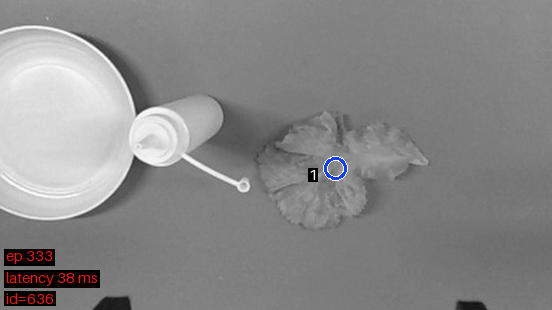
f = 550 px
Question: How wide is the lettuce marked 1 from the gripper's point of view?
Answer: 141 millimetres

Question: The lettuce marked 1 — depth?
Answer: 560 millimetres

